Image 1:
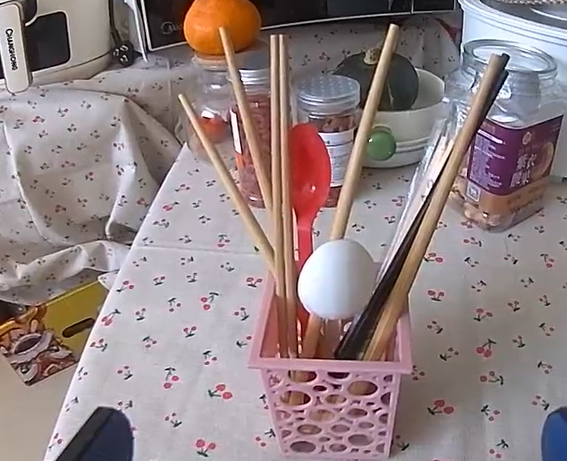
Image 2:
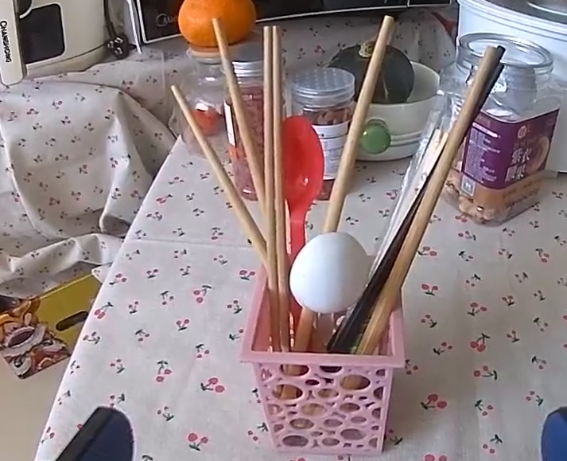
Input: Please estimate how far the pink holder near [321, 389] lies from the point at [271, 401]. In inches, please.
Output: 1.1 inches
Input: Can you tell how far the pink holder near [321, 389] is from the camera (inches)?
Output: 9.3 inches
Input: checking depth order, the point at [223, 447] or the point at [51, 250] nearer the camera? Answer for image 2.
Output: the point at [223, 447]
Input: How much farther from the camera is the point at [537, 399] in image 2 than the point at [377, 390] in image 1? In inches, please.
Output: 2.2 inches
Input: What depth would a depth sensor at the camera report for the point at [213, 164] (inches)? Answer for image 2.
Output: 10.1 inches
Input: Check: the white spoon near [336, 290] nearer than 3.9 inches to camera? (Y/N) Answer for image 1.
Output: N
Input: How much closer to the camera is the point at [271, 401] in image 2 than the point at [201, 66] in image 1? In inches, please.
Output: 10.5 inches
